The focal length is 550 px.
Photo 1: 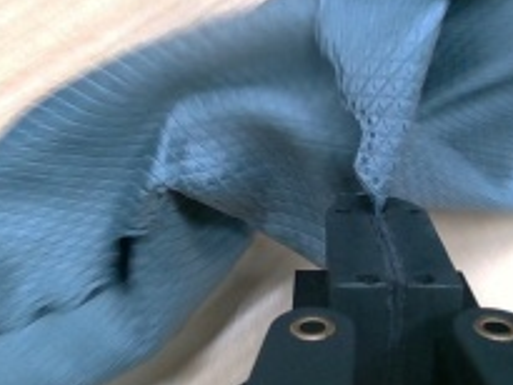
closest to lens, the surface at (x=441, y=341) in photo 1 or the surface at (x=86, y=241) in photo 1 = the surface at (x=441, y=341) in photo 1
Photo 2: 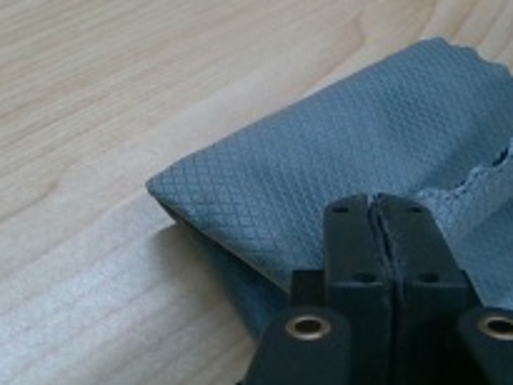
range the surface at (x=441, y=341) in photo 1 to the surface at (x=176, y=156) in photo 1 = 55 mm
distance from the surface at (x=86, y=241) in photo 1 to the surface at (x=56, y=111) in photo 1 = 25 mm
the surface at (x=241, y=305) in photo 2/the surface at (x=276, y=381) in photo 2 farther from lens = the surface at (x=241, y=305) in photo 2
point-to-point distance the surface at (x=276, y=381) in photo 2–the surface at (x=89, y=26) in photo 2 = 171 mm
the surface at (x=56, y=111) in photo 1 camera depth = 104 mm
